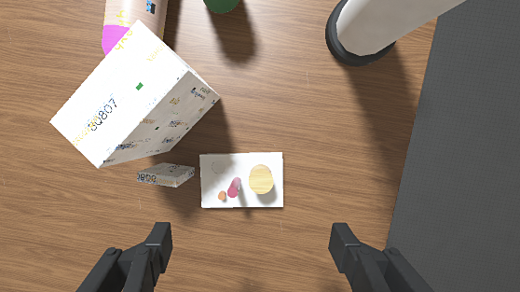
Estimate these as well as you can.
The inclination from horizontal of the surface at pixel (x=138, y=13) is 30°.
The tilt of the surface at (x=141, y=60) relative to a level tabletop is 0°.
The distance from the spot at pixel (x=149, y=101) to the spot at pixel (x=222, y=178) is 0.183 metres.
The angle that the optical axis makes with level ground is 86°.
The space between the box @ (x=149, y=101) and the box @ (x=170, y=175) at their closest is 0.018 metres.
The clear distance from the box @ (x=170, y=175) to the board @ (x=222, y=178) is 0.011 metres.
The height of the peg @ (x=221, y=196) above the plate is 0.013 metres.
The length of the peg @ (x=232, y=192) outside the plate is 0.065 metres.
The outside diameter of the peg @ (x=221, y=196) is 0.011 metres.
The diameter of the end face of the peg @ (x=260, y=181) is 0.031 metres.
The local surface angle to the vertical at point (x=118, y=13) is 85°.
